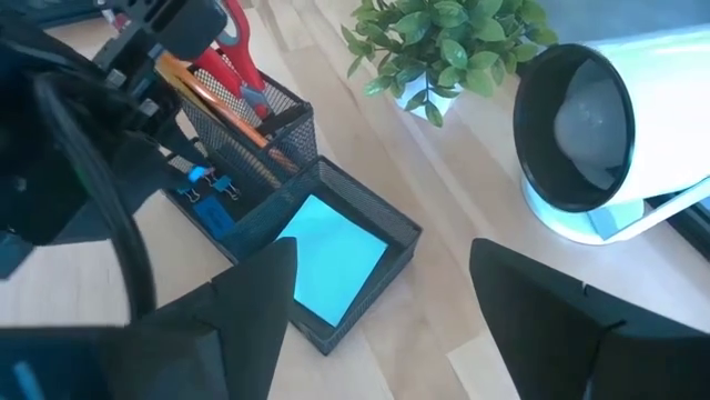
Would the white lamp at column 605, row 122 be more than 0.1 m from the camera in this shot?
Yes.
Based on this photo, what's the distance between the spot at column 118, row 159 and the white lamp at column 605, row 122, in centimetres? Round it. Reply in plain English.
Measured point to point, the spot at column 118, row 159 and the white lamp at column 605, row 122 are 27 cm apart.
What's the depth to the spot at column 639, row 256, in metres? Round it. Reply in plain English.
The camera sees the spot at column 639, row 256 at a depth of 0.30 m.
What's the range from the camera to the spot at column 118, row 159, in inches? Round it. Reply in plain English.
The spot at column 118, row 159 is at a depth of 5 in.
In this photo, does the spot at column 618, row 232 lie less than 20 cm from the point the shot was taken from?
No.
